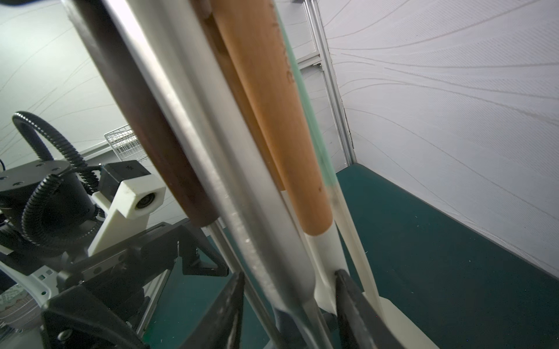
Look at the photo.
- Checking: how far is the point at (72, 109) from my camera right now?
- Close to 55.4 centimeters.
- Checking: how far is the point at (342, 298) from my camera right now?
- Close to 7.9 centimeters.
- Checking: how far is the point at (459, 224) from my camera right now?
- Close to 40.2 centimeters.
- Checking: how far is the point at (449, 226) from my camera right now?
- Close to 40.7 centimeters.
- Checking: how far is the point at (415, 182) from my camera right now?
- Close to 50.4 centimeters.
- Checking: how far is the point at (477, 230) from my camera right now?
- Close to 38.2 centimeters.
